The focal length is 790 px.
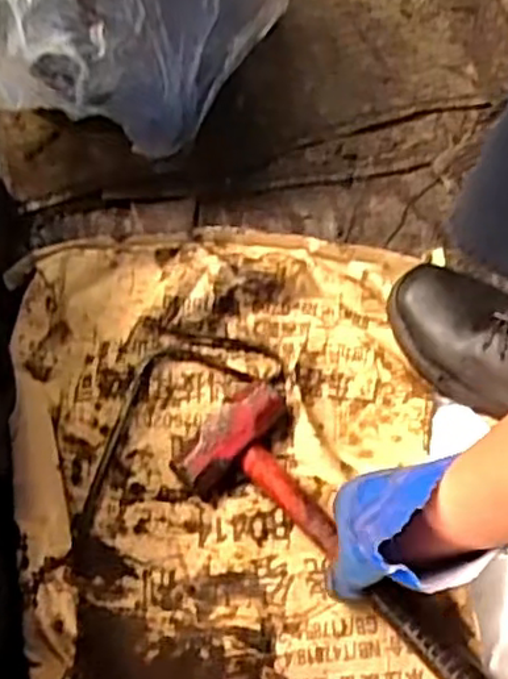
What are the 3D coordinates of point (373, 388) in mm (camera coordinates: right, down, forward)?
(108, 45, 719)

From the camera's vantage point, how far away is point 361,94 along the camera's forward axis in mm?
862

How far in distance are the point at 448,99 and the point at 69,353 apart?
477mm

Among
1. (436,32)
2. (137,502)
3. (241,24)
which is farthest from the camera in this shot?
(436,32)

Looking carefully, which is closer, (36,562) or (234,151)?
(36,562)

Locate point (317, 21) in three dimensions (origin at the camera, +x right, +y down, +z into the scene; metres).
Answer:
(0.071, -0.352, 0.890)

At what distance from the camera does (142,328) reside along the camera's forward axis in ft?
2.361

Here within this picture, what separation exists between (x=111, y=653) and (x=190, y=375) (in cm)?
24.3

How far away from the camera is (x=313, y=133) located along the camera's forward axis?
0.838m

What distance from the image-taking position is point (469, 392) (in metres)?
0.701

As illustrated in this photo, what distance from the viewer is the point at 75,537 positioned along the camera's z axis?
2.178 ft

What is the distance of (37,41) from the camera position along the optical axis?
69.3 centimetres

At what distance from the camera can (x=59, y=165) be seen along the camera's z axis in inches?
31.69

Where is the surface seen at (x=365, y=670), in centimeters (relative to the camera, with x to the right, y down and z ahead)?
(8.8, 26.2, 62.0)

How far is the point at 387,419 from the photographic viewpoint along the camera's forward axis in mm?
711

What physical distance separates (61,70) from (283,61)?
0.257 metres

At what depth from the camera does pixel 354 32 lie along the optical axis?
88.9cm

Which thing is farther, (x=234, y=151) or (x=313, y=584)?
(x=234, y=151)

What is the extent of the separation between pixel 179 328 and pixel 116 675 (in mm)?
298

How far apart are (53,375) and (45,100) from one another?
0.252 metres

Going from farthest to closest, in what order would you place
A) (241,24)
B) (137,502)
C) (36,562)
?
(241,24) → (137,502) → (36,562)

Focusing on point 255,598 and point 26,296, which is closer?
point 255,598

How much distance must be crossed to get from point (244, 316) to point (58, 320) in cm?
17.0
